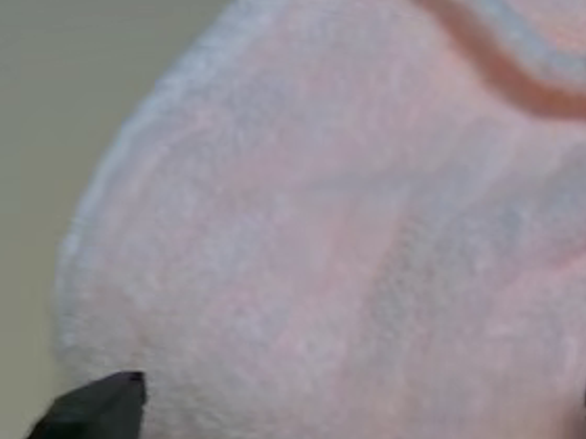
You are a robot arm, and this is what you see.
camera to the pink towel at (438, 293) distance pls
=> roughly 15.1 centimetres
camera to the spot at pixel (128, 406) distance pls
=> roughly 11.4 centimetres
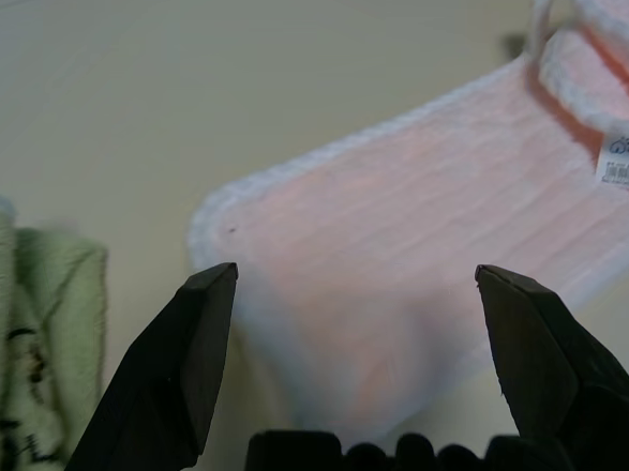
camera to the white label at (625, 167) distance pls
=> roughly 19.7 centimetres
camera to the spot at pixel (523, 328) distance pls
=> roughly 9.4 centimetres
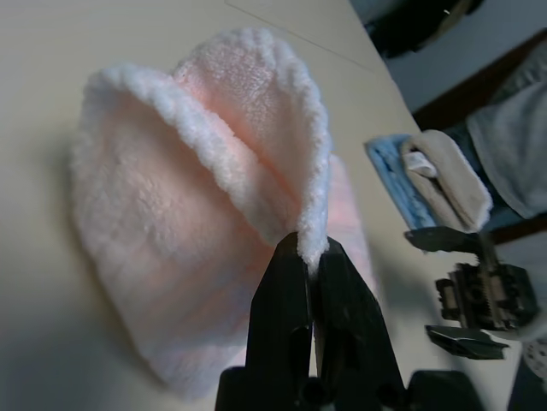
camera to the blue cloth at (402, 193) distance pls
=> roughly 46.2 centimetres
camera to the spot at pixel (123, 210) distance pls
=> roughly 14.4 centimetres
